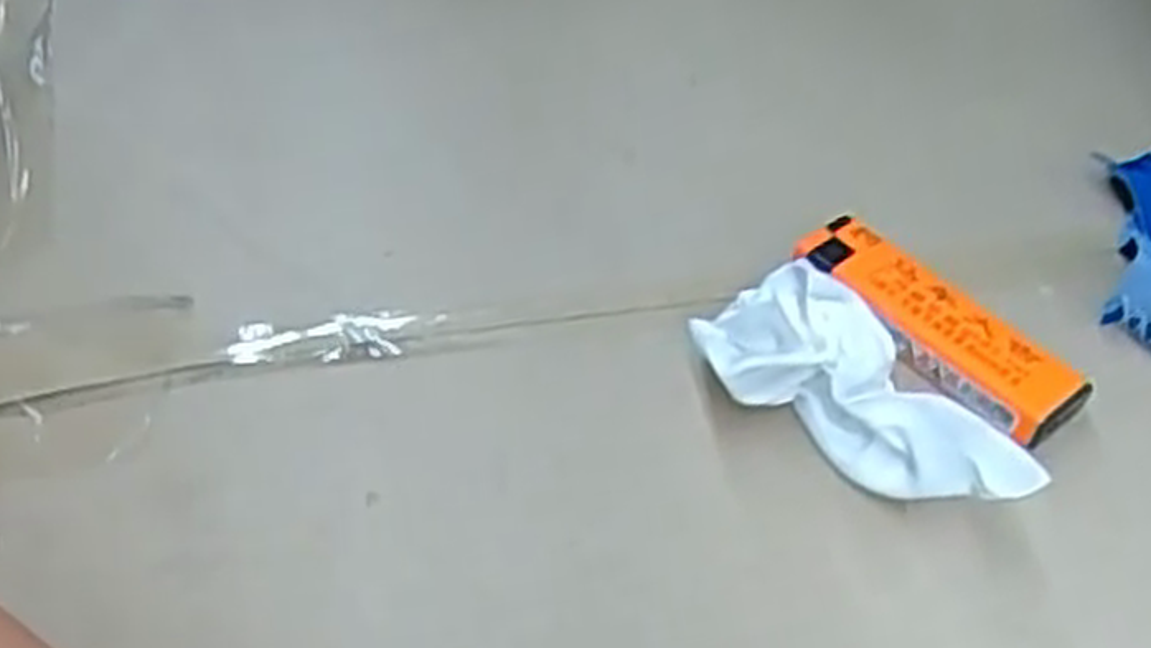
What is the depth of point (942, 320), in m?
0.339
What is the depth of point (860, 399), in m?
0.311
